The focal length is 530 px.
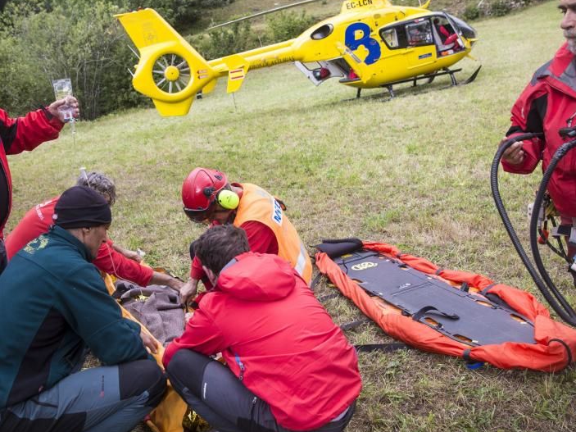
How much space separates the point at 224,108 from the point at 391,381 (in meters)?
14.3

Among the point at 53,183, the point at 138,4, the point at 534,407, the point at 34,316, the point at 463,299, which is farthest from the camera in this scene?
the point at 138,4

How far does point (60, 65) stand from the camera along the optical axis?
20.8m

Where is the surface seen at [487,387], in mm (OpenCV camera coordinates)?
(1188, 1027, 3259)

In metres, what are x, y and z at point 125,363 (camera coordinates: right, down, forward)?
(-0.85, 0.78, 2.72)

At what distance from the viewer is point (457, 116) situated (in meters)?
10.00

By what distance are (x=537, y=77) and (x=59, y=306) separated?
250 cm

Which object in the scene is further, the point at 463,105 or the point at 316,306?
the point at 463,105

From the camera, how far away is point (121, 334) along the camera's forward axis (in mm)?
2611

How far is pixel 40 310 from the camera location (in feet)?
7.66

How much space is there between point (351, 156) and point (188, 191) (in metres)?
5.04

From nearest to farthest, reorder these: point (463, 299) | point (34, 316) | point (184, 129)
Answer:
point (34, 316), point (463, 299), point (184, 129)

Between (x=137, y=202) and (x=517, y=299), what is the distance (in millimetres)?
5525

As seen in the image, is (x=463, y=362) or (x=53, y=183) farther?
(x=53, y=183)

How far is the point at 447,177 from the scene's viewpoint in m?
7.04

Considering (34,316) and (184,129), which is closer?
(34,316)

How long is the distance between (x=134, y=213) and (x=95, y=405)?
500cm

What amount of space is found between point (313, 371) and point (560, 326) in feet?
6.41

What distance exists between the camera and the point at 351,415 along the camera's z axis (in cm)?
264

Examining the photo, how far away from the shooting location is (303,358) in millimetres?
2457

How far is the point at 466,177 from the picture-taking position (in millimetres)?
6945

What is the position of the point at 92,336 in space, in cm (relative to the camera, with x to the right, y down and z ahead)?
(-95, 58, 250)

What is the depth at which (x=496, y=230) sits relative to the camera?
212 inches
